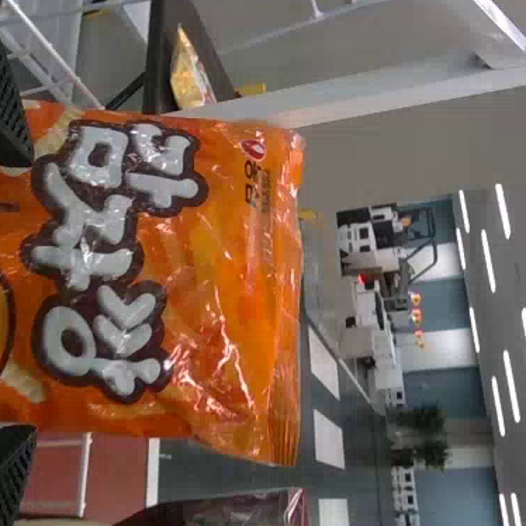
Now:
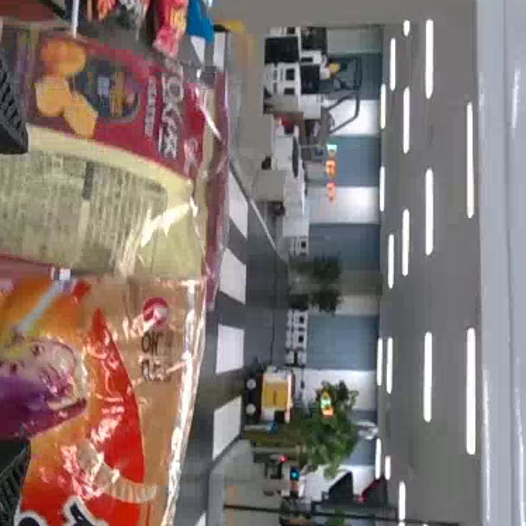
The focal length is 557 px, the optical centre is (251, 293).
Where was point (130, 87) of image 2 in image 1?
out of view
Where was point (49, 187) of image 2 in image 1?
out of view
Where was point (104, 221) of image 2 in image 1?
out of view
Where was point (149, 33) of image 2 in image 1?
hidden
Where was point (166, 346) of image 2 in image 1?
out of view
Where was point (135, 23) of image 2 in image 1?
hidden
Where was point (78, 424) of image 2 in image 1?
out of view
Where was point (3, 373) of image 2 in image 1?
out of view
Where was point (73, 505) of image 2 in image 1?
out of view
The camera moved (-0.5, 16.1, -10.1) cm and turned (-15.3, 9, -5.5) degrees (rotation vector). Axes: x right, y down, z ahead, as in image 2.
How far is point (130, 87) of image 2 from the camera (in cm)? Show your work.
In image 1: out of view, so can't triangulate
Depth ~ 30.3 cm
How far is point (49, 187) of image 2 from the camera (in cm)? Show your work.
In image 1: out of view, so can't triangulate
Depth ~ 27.2 cm
